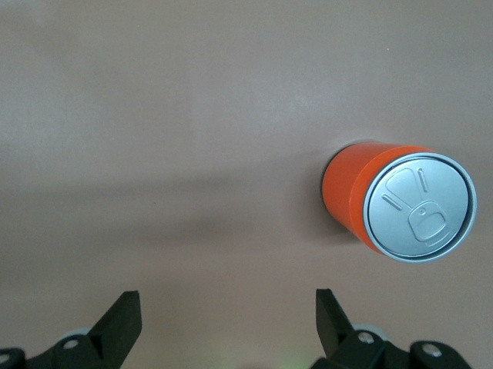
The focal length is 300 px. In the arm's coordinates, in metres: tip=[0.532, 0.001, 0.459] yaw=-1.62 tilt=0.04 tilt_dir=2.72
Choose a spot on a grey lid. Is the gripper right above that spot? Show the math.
Grey lid: at (420, 201)
Going straight down, the gripper lands at: (244, 179)
Error right in the image ≈ 0.259 m
Error up in the image ≈ -0.008 m
Image right, in the arm's axes = (cos(yaw), sin(yaw)) = (cos(-1.62), sin(-1.62)) = (-0.049, -0.999)
Image up, in the arm's axes = (-sin(yaw), cos(yaw)) = (0.999, -0.049)
Move = error right × image right + error up × image up = 0.259 × (-0.049, -0.999) + (-0.008) × (0.999, -0.049) = (-0.021, -0.258) m
Target = tip + move = (0.532, 0.001) + (-0.021, -0.258) = (0.511, -0.257) m
Length of the move = √((-0.021)² + (-0.258)²) = 0.259 m
Lined up (within 0.02 m)? 0.259 ≥ 0.02, so no
